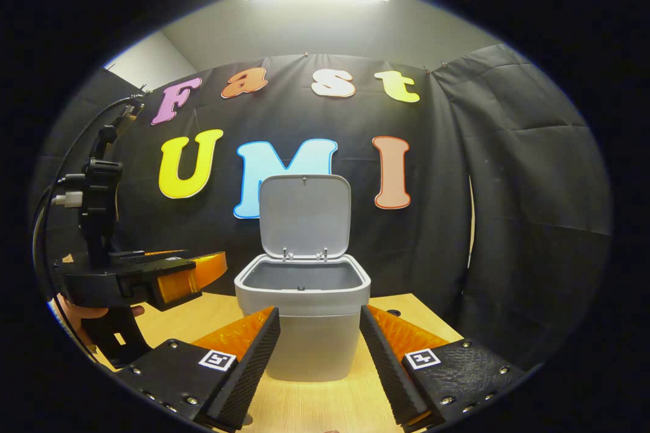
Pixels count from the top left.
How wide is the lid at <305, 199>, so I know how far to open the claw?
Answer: roughly 0.185 m
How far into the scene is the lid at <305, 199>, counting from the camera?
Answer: Around 0.380 m.
